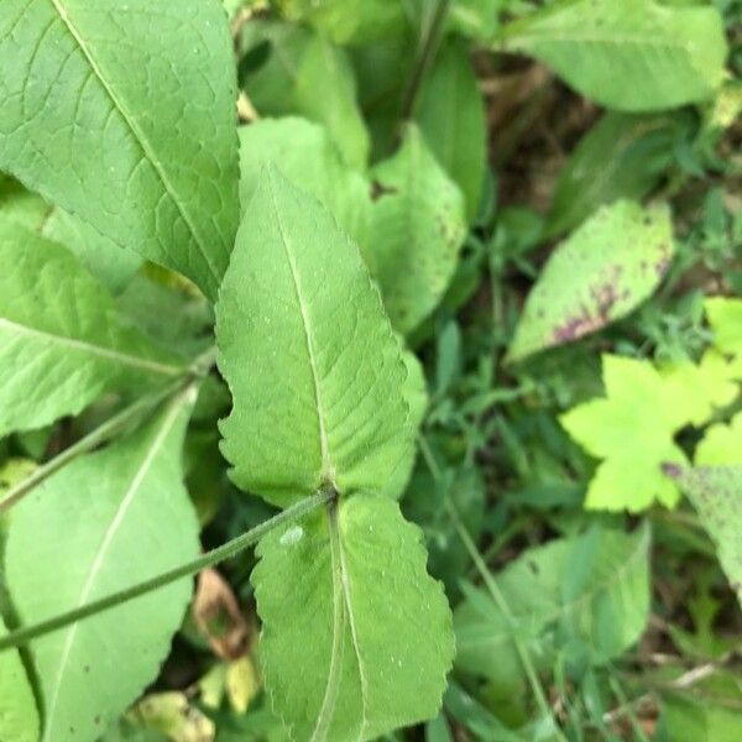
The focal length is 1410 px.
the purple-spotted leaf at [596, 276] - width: 33 mm.
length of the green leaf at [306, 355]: 82 mm.
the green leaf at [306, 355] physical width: 45 mm.
